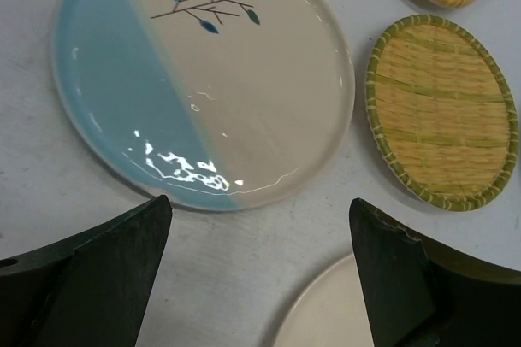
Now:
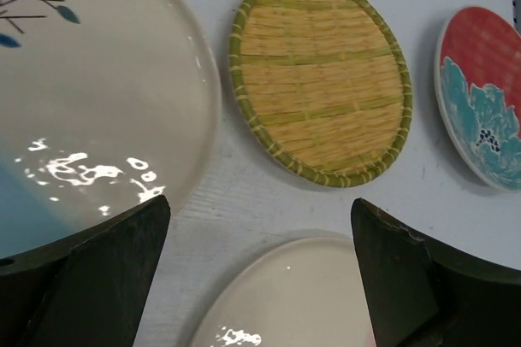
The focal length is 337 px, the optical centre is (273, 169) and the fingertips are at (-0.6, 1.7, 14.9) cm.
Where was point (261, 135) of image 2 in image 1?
[382, 143]
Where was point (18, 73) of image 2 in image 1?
[212, 52]
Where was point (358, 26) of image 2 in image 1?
[475, 72]
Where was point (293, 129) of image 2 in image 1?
[406, 147]
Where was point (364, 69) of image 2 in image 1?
[475, 111]
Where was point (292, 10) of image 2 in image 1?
[420, 47]
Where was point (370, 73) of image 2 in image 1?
[479, 115]
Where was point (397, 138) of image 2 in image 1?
[498, 179]
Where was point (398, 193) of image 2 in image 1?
[490, 234]
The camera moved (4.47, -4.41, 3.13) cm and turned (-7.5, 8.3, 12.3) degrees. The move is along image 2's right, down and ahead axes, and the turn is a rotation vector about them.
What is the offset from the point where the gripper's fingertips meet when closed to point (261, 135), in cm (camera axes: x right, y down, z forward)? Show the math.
In image 1: (382, 143)
Lens distortion: small
Corrected for the turn = (382, 143) rotated by (7.5, -8.3, -12.3) degrees = (320, 82)
Parallax in x = 320 - 261 = 59 px
Pixels from centre = 320 - 273 = 47 px
Depth = (focal length * move right - pixels from centre * move ahead) / parallax = (337 * 4.47 - 47 * 3.13) / 59 = (1506.39 - 147.11) / 59 = 1359.28 / 59 = 23.0 cm
Right of the camera = (x - centre x) * depth / focal length = (261 - 273) * 23.0 / 337 = -0.8 cm
Down from the camera = (y - centre y) * depth / focal length = (135 - 169) * 23.0 / 337 = -2.3 cm
From the fingertips = (right, down, depth) - fingertips = (-0.8, -2.3, 23.0) - (-0.6, 1.7, 14.9) = (-0.2, -4.0, 8.1) cm
Between the fingers? no
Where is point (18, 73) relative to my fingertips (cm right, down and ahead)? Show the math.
In image 1: (212, 52)
Lens distortion: small
Corrected for the turn = (212, 52) rotated by (7.5, -8.3, -12.3) degrees = (124, 17)
Parallax in x = 124 - 18 = 106 px
Pixels from centre = 124 - 273 = -149 px
Depth = (focal length * move right - pixels from centre * move ahead) / parallax = (337 * 4.47 - (-149) * 3.13) / 106 = (1506.39 - (-466.37)) / 106 = 1972.76 / 106 = 18.6 cm
Right of the camera: about -14.3 cm
Down from the camera: about -5.4 cm
From the fingertips = (right, down, depth) - fingertips = (-14.3, -5.4, 18.6) - (-0.6, 1.7, 14.9) = (-13.7, -7.1, 3.7) cm
Between the fingers? no
